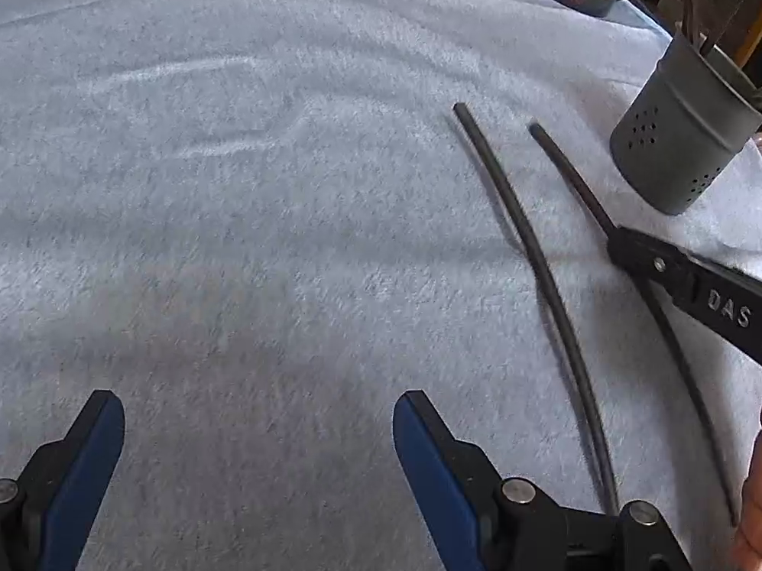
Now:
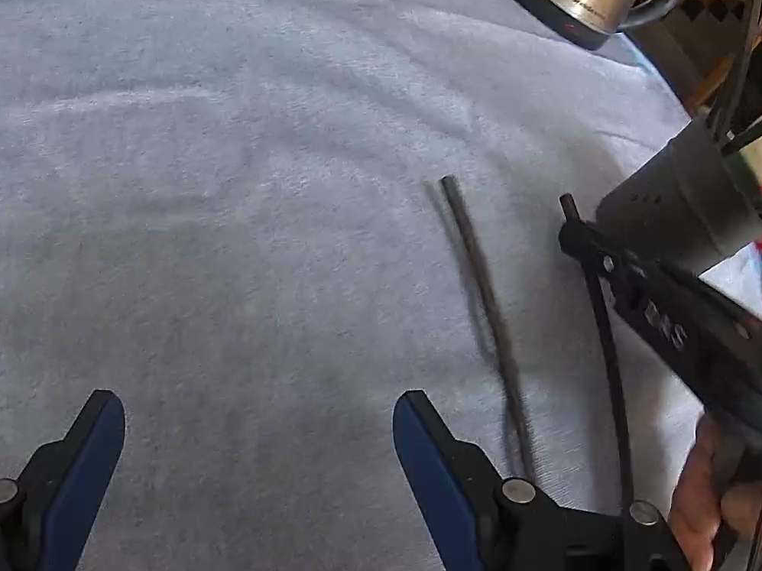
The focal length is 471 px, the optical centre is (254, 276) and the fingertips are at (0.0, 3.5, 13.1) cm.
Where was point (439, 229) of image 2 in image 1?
[458, 147]
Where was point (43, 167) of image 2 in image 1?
[117, 118]
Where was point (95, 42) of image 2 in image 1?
[152, 32]
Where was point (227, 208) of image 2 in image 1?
[273, 136]
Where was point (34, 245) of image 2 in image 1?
[112, 172]
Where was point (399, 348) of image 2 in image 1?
[430, 236]
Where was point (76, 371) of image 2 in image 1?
[149, 253]
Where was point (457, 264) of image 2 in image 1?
[477, 172]
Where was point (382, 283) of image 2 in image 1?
[411, 187]
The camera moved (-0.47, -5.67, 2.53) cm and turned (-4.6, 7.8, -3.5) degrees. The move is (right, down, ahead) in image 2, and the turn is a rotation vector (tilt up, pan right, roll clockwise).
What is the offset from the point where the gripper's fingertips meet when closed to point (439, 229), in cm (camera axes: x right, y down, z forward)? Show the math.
Same point in image 1: (458, 147)
Lens distortion: too large to triangulate
Depth ≈ 20.0 cm
Right of the camera ≈ 8.3 cm
Down from the camera ≈ -2.1 cm
Offset = (right, down, depth) - fingertips = (8.3, -2.1, 20.0) - (0.0, 3.5, 13.1) = (8.3, -5.6, 6.9) cm
Would closing now pinch that exact spot? no
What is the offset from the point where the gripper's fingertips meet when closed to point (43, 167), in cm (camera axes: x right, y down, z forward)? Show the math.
Same point in image 1: (117, 118)
Lens distortion: significant, but it mostly cancels in the depth
With the camera's turn undone = (117, 118) rotated by (4.6, -7.8, 3.5) degrees = (50, 54)
Disparity in y = 54 - 167 = -113 px
Pixels from centre = 54 - 276 = -222 px
Depth = (focal length * move down - pixels from centre * move ahead) / disparity = (471 * (-5.67) - (-222) * 2.53) / (-113) = (-2670.57 - (-561.66)) / (-113) = -2108.91 / (-113) = 18.7 cm
Right of the camera ≈ -9.2 cm
Down from the camera ≈ -4.8 cm
Offset = (right, down, depth) - fingertips = (-9.2, -4.8, 18.7) - (0.0, 3.5, 13.1) = (-9.2, -8.3, 5.6) cm
Would closing now pinch that exact spot? no
